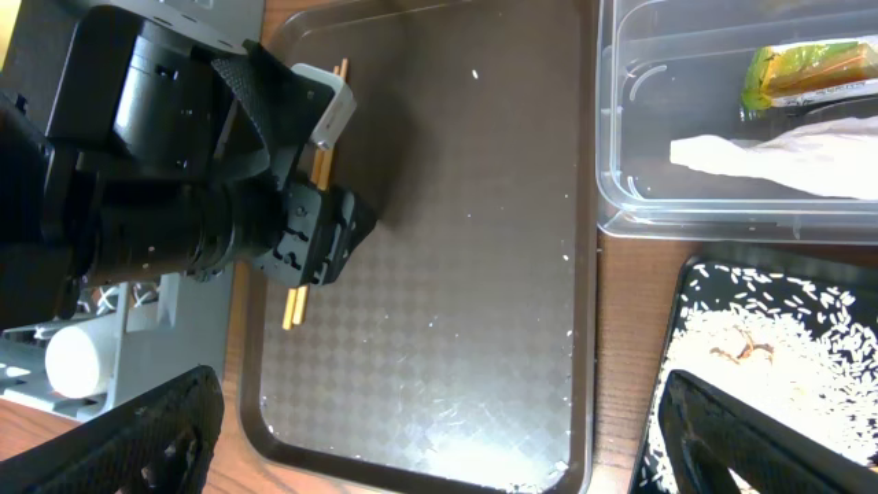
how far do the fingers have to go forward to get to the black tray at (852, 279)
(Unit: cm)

16 centimetres

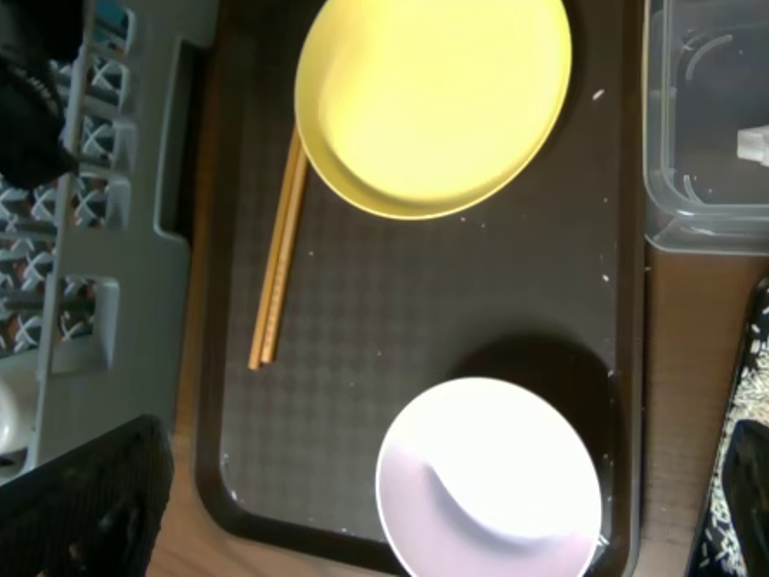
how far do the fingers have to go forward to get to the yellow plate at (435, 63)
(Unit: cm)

31 centimetres

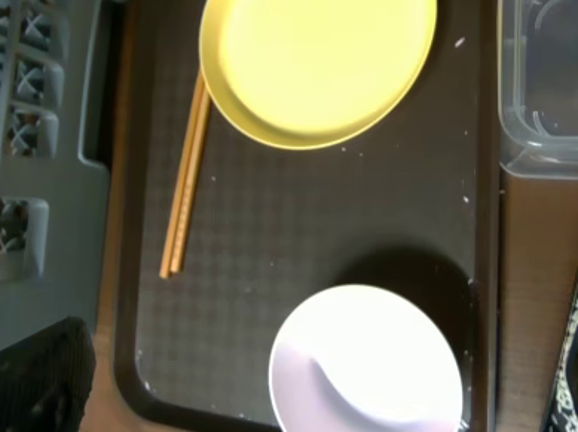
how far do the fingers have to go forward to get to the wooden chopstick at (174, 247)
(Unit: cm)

26 centimetres

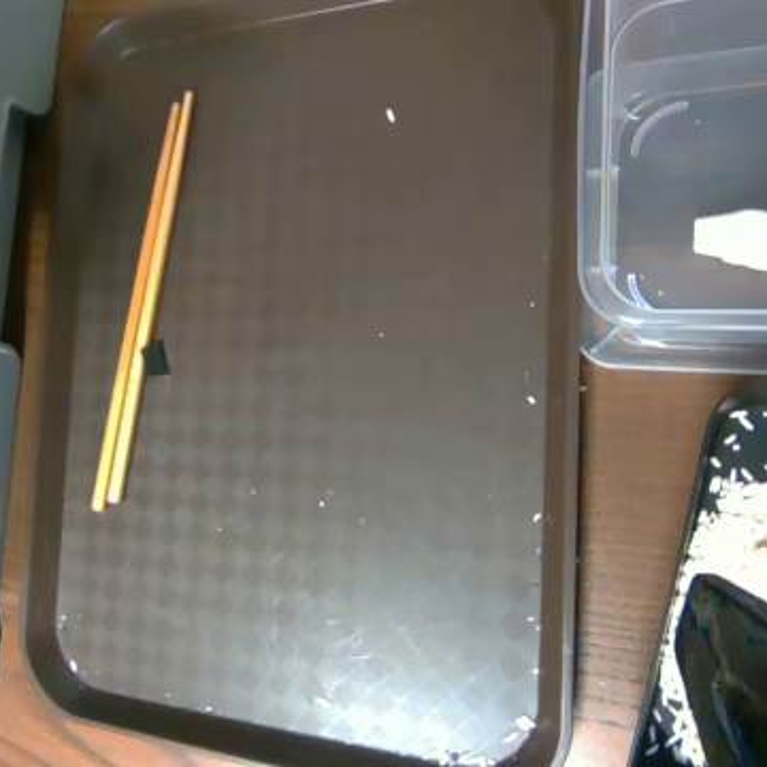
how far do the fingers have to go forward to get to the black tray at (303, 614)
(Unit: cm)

20 centimetres

